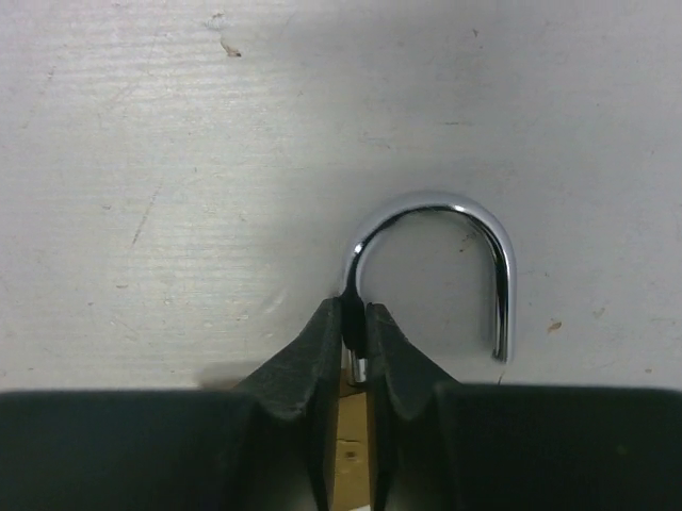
Tell me the distance from the viewpoint to the spot at pixel (326, 115).
13 cm.
Tell me the distance from the viewpoint to the spot at pixel (444, 481).
4 cm.
Tell me the distance from the viewpoint to the spot at pixel (384, 51).
12 cm.
